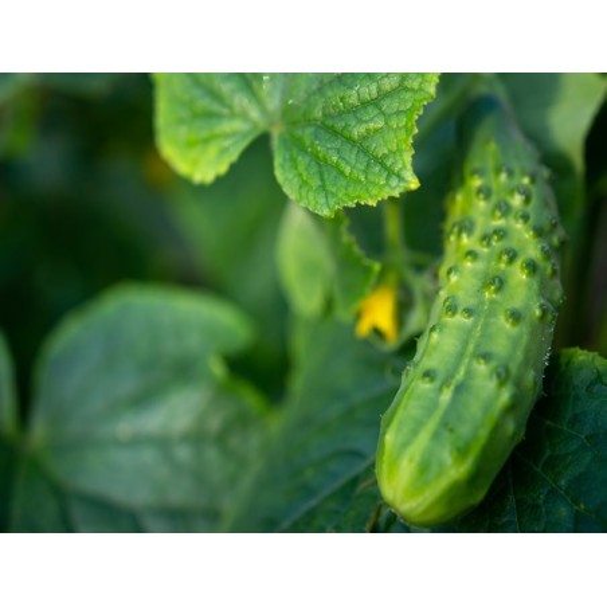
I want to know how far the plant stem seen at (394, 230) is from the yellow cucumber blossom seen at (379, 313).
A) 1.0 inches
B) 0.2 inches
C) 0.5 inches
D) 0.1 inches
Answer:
A)
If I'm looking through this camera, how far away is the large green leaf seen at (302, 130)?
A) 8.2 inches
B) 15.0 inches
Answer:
B)
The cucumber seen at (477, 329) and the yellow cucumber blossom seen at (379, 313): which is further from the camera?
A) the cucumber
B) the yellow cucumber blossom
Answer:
B)
